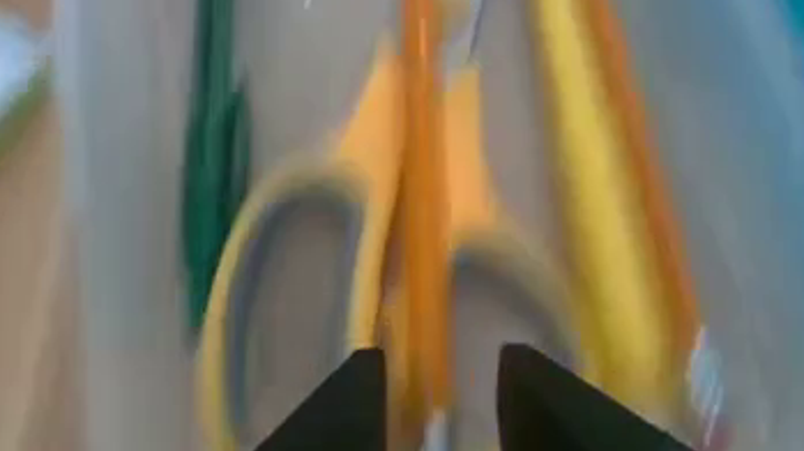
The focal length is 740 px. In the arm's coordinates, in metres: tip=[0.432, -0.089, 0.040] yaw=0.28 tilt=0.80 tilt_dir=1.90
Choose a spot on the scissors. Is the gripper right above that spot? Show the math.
Scissors: pixel (316, 249)
Spot straight below the gripper: (434, 429)
Gap right in the picture ≈ -0.024 m
Gap up in the picture ≈ 0.039 m
Picture right, in the arm's axes = (cos(yaw), sin(yaw)) = (cos(0.28), sin(0.28)) = (0.961, 0.276)
Picture up, in the arm's axes = (-sin(yaw), cos(yaw)) = (-0.276, 0.961)
Move = gap right × picture right + gap up × picture up = -0.024 × (0.961, 0.276) + 0.039 × (-0.276, 0.961) = (-0.034, 0.031) m
New position = tip + move = (0.432, -0.089) + (-0.034, 0.031) = (0.398, -0.058) m
Distance to move = √((-0.034)² + 0.031²) = 0.046 m
Lined up (within 0.02 m)? 0.046 ≥ 0.02, so no
